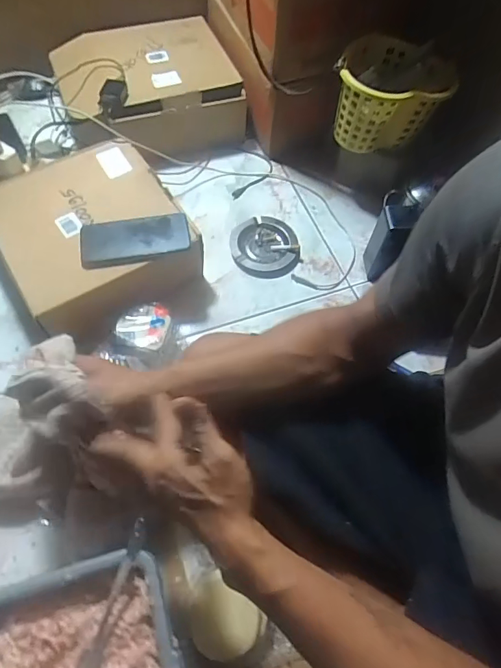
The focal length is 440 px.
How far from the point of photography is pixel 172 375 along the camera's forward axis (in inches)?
18.86

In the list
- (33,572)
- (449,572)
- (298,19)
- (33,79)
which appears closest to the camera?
(449,572)

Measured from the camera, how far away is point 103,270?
627 mm

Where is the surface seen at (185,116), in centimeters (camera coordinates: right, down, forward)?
(-12.0, -40.2, 81.5)

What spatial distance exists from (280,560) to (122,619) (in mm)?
201

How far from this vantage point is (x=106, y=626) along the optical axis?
423 millimetres

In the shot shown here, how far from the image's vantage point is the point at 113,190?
2.346ft

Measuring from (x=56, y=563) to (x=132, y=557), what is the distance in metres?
0.178

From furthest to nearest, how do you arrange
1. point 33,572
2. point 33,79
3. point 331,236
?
point 33,79
point 331,236
point 33,572

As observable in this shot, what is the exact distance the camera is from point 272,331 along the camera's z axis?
1.639ft

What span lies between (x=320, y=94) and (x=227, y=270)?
345 millimetres

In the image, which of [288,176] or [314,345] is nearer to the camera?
[314,345]

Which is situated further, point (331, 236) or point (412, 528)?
point (331, 236)

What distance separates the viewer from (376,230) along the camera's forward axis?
2.323 feet

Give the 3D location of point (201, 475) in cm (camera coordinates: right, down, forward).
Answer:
(-4.0, 11.5, 36.0)

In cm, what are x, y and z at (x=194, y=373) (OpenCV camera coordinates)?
(-6.1, 4.3, 48.0)

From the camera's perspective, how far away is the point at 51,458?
0.557 meters

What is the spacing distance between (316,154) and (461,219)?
24.80 inches

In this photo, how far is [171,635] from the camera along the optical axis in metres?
0.409

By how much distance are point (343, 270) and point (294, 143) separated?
27.3 centimetres

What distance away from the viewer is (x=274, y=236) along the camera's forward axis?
0.789 m

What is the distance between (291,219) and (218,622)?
25.00 inches

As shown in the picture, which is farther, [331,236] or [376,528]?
[331,236]
